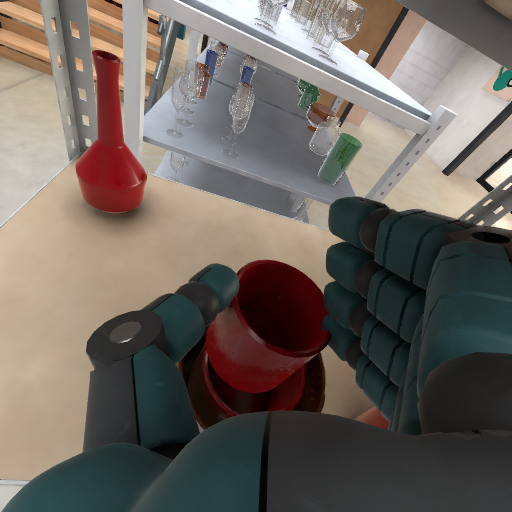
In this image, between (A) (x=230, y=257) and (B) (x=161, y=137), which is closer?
(A) (x=230, y=257)

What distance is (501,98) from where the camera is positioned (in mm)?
4973

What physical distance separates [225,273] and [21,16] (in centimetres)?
370.6

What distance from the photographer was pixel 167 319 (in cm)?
12.2

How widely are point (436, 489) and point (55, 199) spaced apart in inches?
18.94

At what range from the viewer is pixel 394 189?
390.2 centimetres

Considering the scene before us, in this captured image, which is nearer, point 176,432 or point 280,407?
point 176,432

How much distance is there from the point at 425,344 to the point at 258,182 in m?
1.614

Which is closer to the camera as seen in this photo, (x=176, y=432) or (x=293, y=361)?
(x=176, y=432)

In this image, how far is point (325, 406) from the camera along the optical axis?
317 mm

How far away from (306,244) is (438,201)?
4886 millimetres

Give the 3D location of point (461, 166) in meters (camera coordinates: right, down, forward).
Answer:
(5.010, -2.182, 6.176)

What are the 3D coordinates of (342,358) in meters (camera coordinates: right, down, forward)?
(0.058, 0.069, 0.169)

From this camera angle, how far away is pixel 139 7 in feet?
1.882

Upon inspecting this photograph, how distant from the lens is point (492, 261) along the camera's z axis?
6.7 cm

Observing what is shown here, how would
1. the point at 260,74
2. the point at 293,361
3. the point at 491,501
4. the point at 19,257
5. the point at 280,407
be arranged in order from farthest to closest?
the point at 260,74
the point at 19,257
the point at 280,407
the point at 293,361
the point at 491,501

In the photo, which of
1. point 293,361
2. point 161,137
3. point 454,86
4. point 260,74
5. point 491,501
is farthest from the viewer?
point 454,86

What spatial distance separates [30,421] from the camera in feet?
0.716

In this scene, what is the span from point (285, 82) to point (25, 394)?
2414 millimetres

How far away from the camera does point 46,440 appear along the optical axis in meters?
0.214

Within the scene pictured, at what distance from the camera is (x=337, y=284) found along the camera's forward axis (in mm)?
167

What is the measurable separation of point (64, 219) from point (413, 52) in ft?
28.353

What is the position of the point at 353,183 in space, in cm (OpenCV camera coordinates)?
(134.0, -99.6, 348.0)
